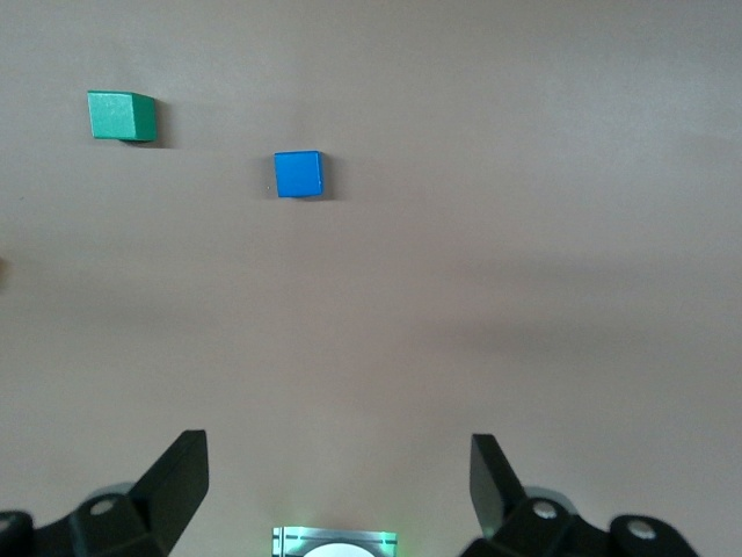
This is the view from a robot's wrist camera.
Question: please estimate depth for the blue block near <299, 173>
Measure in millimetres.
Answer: about 514 millimetres

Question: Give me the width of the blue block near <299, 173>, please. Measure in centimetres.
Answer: about 6 centimetres

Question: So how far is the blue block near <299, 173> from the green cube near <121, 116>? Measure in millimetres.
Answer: about 201 millimetres

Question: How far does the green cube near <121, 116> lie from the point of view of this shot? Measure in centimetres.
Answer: about 49 centimetres

